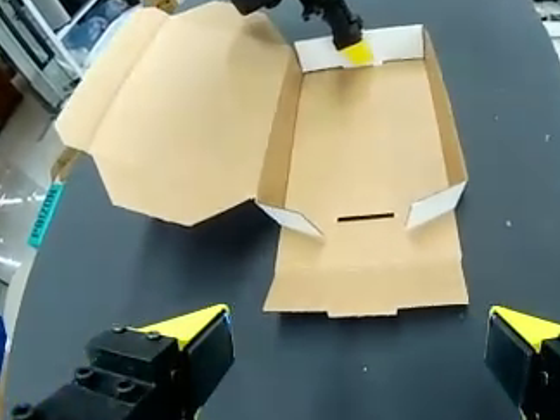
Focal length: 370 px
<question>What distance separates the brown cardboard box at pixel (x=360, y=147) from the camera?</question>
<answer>Roughly 12.2 inches.</answer>
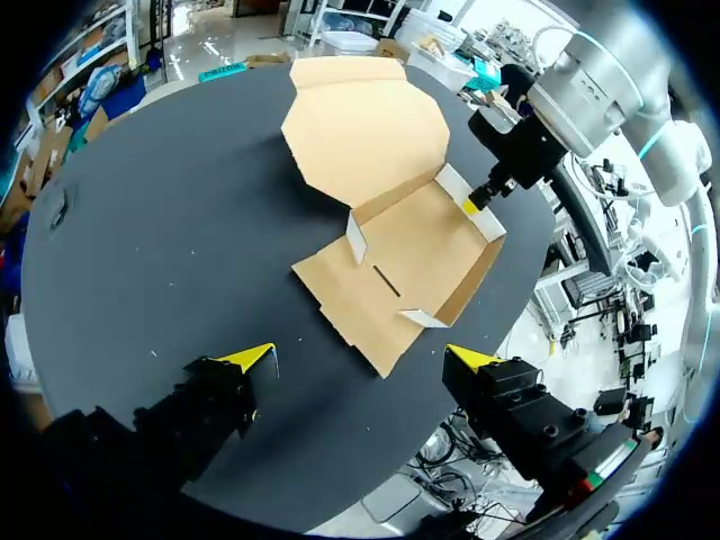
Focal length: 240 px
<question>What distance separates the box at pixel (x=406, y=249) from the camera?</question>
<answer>Roughly 11.0 inches.</answer>
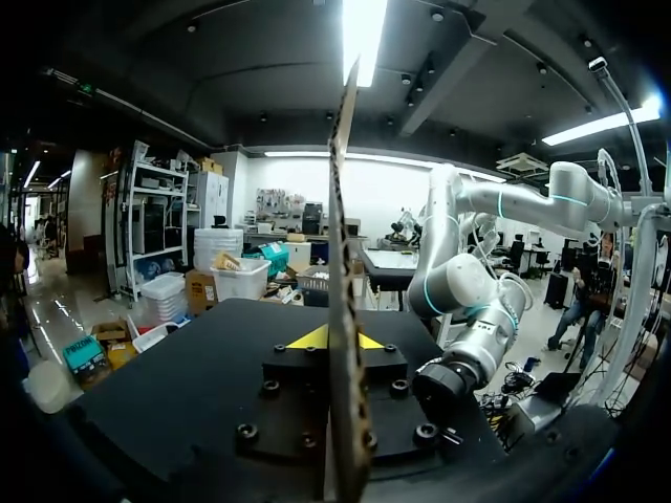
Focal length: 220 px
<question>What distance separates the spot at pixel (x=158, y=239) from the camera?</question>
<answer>Roughly 94.4 inches.</answer>
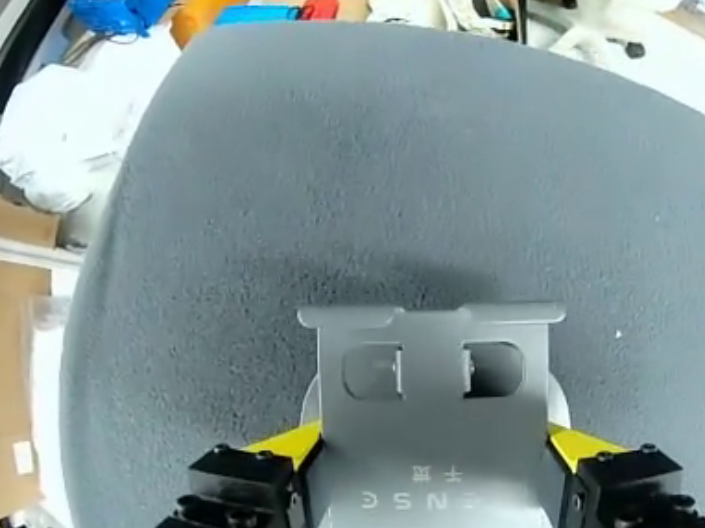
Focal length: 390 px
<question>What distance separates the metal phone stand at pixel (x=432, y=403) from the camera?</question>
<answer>Roughly 3.7 inches.</answer>
